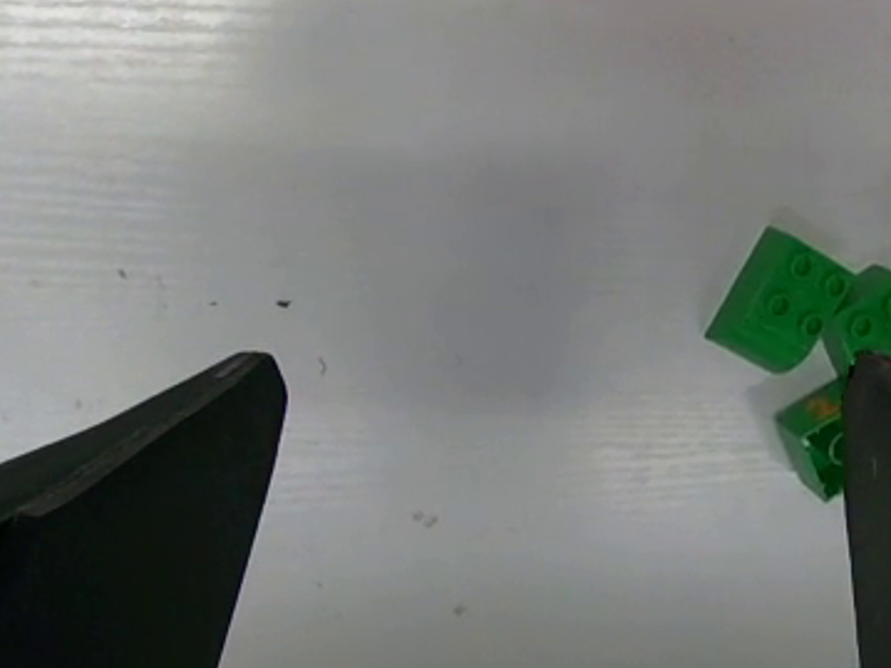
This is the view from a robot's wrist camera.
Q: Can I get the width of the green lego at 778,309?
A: 1.4 inches.
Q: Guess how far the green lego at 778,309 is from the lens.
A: 13.5 inches.
